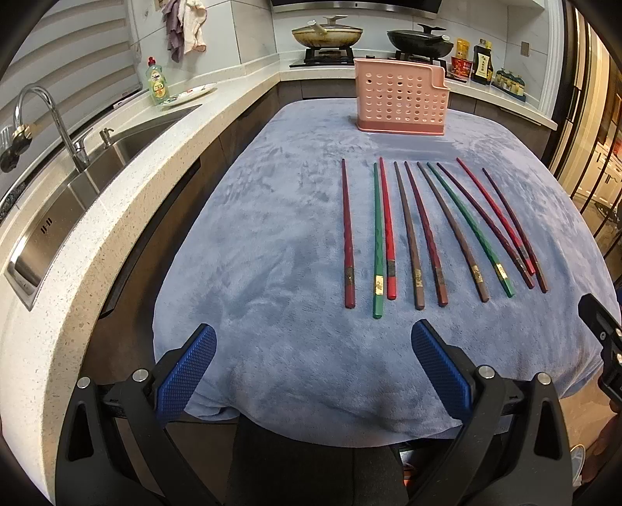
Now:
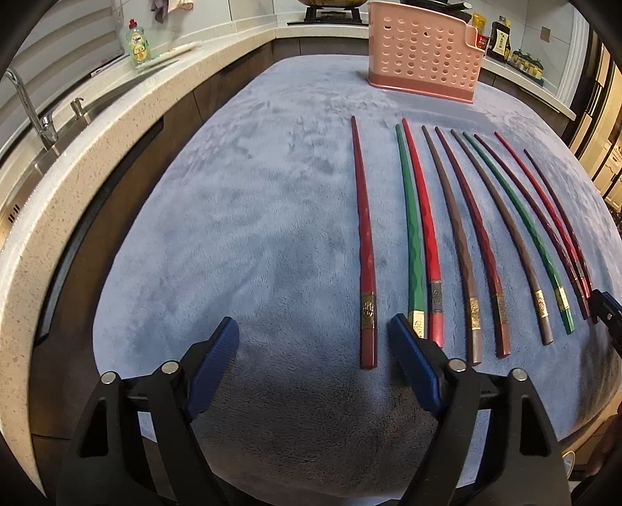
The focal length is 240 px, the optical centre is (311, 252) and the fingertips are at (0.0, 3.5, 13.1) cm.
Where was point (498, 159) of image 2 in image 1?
[454, 180]
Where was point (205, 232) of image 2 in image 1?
[247, 239]
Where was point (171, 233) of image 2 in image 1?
[222, 240]
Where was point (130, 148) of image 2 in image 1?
[175, 184]
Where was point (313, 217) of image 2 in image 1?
[316, 228]
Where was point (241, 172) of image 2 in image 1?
[268, 201]
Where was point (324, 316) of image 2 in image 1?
[323, 280]
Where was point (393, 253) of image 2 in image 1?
[365, 246]
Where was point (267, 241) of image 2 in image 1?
[288, 243]
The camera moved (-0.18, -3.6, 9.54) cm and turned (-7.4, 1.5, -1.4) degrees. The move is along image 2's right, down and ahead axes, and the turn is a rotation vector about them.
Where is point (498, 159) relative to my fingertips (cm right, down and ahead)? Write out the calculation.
Match in image 1: (454, 180)
Lens distortion: too large to triangulate
Depth: about 18.8 cm
Right of the camera: about 20.6 cm
Down from the camera: about -10.2 cm
Offset = (right, down, depth) - fingertips = (20.6, -10.2, 18.8) - (0.0, 3.5, 13.1) = (20.6, -13.7, 5.7) cm
Between the fingers? no
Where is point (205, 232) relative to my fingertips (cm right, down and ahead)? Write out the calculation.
Match in image 1: (247, 239)
Lens distortion: too large to triangulate
Depth: about 15.7 cm
Right of the camera: about -7.5 cm
Down from the camera: about -1.4 cm
Offset = (right, down, depth) - fingertips = (-7.5, -1.4, 15.7) - (0.0, 3.5, 13.1) = (-7.5, -4.9, 2.6) cm
Between the fingers? no
